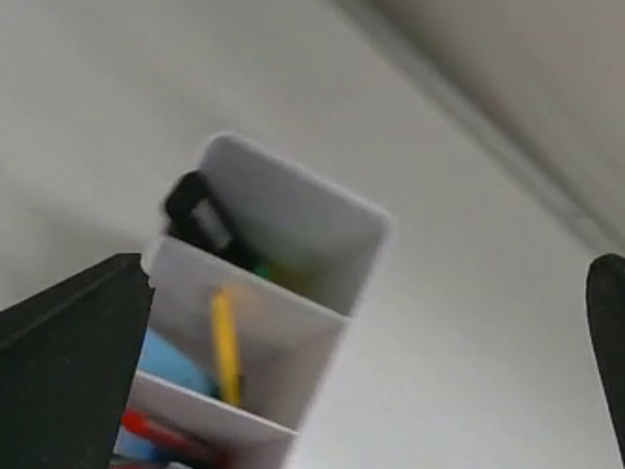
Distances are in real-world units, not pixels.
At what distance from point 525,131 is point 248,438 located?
39.4cm

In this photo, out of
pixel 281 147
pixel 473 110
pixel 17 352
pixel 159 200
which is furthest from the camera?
pixel 473 110

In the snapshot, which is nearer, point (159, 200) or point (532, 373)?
point (159, 200)

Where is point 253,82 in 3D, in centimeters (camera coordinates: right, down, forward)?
(-4.0, -10.6, 51.0)

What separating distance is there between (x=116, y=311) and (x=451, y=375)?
15.22 inches

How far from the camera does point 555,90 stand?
56.9 centimetres

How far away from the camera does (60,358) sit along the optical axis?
118 mm

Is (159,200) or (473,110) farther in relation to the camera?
(473,110)

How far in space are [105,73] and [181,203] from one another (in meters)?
0.193

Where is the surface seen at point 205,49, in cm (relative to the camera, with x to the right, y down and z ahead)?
(-7.2, -12.7, 50.1)

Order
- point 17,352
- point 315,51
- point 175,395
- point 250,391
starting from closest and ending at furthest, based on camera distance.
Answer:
point 17,352, point 175,395, point 250,391, point 315,51

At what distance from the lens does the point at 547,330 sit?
547mm

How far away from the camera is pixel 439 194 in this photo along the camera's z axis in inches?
21.59

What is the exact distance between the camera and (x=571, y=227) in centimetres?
60.8

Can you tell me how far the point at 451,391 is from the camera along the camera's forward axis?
1.606ft

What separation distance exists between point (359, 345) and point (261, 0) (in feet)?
0.860

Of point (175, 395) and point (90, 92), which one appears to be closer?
point (175, 395)

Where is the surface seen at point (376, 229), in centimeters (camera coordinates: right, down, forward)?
(3.1, -0.3, 35.1)

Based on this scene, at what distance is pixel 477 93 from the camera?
2.050ft

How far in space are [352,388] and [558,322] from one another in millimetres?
194

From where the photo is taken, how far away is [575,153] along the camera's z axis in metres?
0.602

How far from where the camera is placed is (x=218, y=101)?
492 mm

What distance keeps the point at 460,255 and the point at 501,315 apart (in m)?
0.053
